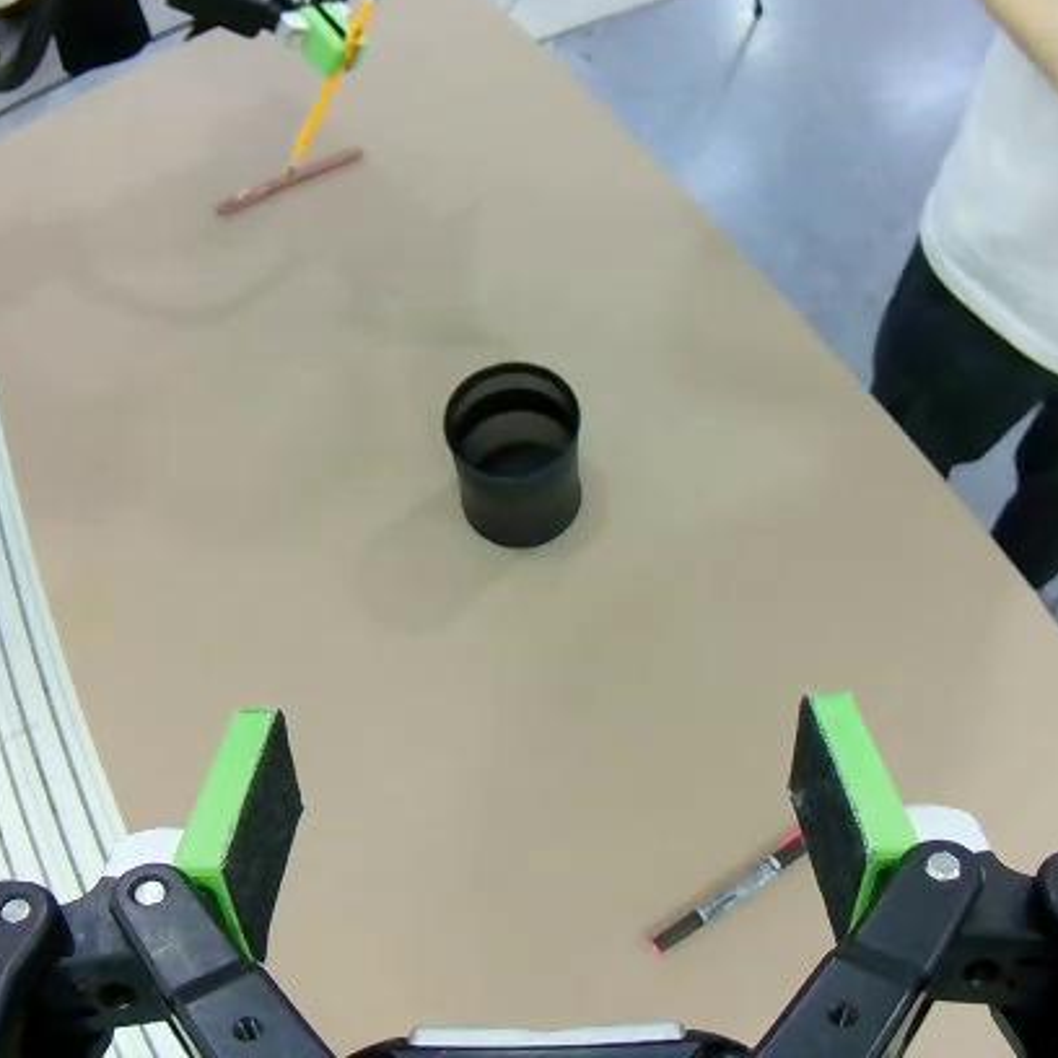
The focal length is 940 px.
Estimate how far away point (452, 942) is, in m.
0.501
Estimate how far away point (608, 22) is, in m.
2.375
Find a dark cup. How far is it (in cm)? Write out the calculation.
Location: (514, 416)
Edges: (512, 364), (512, 545)
Size in pixels = 545 - 364 = 181 px
Actual size ≈ 11.8 cm
Distance = focal length * actual size / size in pixels = 940 * 11.8 / 181 = 61.3 cm
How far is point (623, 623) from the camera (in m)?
0.593
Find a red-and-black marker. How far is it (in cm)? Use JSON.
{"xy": [704, 916], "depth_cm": 49.3}
